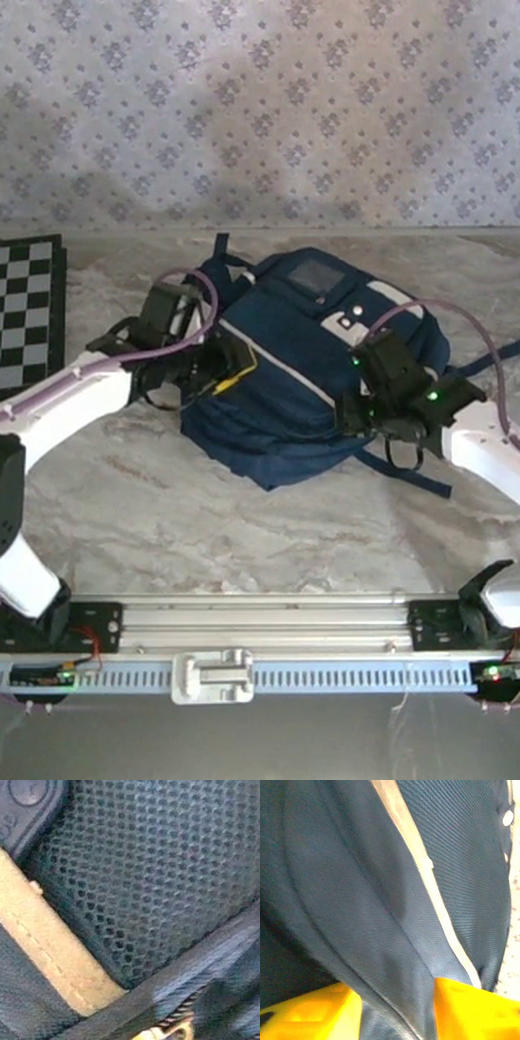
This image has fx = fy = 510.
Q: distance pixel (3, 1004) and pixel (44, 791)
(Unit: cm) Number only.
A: 4.9
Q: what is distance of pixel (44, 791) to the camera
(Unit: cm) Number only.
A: 10.9
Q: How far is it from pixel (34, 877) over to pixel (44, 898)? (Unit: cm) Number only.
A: 0.5
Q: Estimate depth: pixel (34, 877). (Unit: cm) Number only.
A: 11.5
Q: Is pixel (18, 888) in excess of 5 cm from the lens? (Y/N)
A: Y.
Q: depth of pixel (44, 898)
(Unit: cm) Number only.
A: 11.4
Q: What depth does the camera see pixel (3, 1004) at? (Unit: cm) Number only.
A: 12.2
